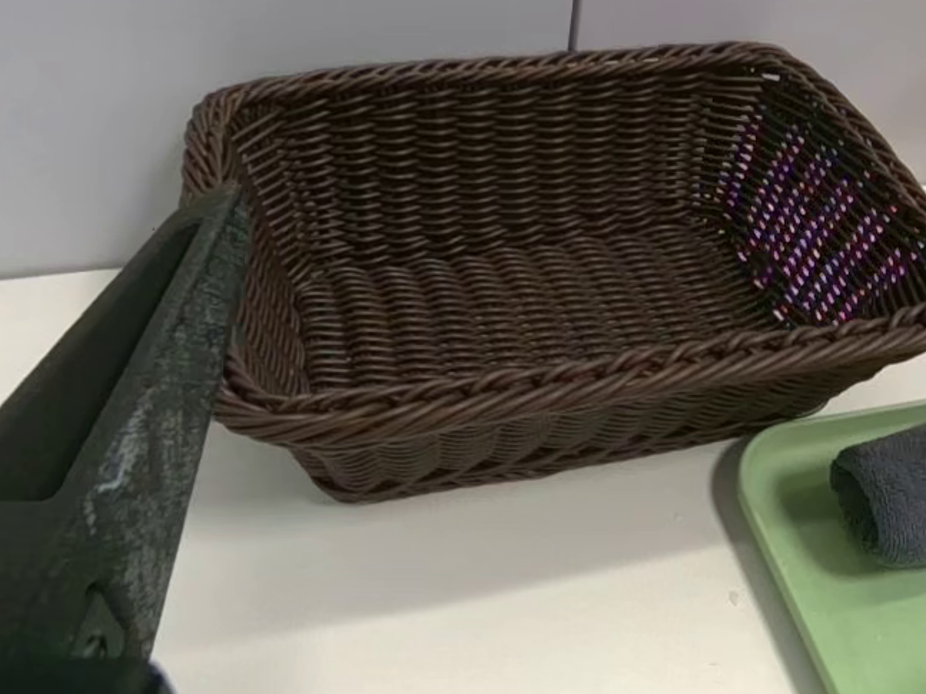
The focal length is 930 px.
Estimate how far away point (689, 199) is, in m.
0.500
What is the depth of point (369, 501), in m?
0.371
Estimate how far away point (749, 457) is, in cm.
38.7
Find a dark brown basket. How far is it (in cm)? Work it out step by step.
Pixel: (587, 272)
Edge pixels: (543, 56), (599, 460)
Size in the image = sqrt((599 - 543)^2 + (460 - 56)^2) = 408 px
True size ≈ 18.8 cm
Distance = focal length * true size / size in the image = 930 * 18.8 / 408 = 42.9 cm
